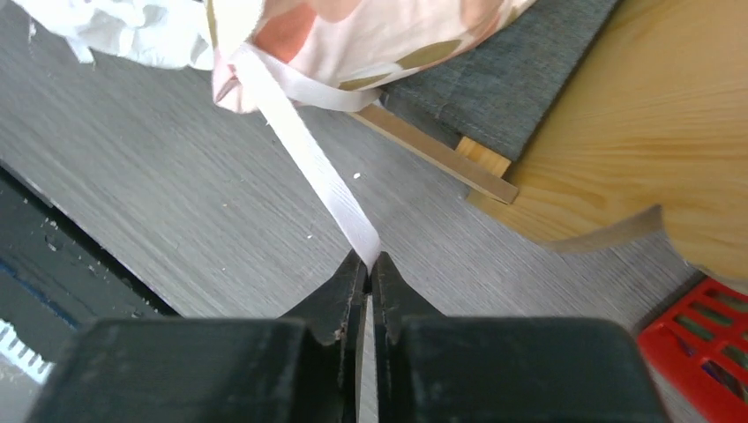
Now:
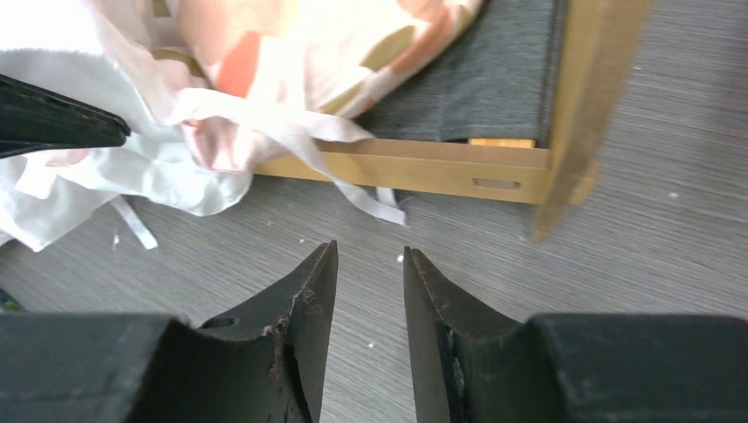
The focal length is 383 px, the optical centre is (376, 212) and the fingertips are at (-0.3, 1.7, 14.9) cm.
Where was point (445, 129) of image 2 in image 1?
[446, 112]
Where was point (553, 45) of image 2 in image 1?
[570, 79]
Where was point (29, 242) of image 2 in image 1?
out of view
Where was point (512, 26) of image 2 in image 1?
[549, 41]
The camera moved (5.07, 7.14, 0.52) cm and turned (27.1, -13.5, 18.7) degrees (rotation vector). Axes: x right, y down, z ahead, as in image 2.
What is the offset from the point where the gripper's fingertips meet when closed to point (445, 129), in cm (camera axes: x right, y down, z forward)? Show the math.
Same point in image 1: (446, 112)
Lens distortion: small
With the camera's turn undone = (446, 112) rotated by (-27.1, 13.5, -18.7) degrees = (534, 260)
Shift in y = 260 − 129 = 131 px
Pixels from centre = 260 − 212 = 48 px
Depth = (focal length × move down − pixels from centre × move ahead) / shift = (383 × 7.14 − 48 × 0.52) / 131 = (2734.62 − 24.96) / 131 = 2709.66 / 131 = 20.7 cm
Right of the camera = (x − centre x) × depth / focal length = (445 − 376) × 20.7 / 383 = 3.7 cm
Down from the camera = (y − centre y) × depth / focal length = (129 − 212) × 20.7 / 383 = -4.5 cm
Offset = (right, down, depth) − fingertips = (3.7, -4.5, 20.7) − (-0.3, 1.7, 14.9) = (4.0, -6.2, 5.8) cm
Between the fingers? no
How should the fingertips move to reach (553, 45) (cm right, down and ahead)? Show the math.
Same point in image 1: (570, 79)
Lens distortion: small
With the camera's turn undone = (570, 79) rotated by (-27.1, 13.5, -18.7) degrees = (646, 185)
Shift in y = 185 − 45 = 140 px
Pixels from centre = 185 − 212 = -27 px
Depth = (focal length × move down − pixels from centre × move ahead) / shift = (383 × 7.14 − (-27) × 0.52) / 140 = (2734.62 − (-14.04)) / 140 = 2748.66 / 140 = 19.6 cm
Right of the camera ≈ 9.2 cm
Down from the camera ≈ -8.7 cm
Offset = (right, down, depth) − fingertips = (9.2, -8.7, 19.6) − (-0.3, 1.7, 14.9) = (9.5, -10.4, 4.7) cm
Between the fingers? no
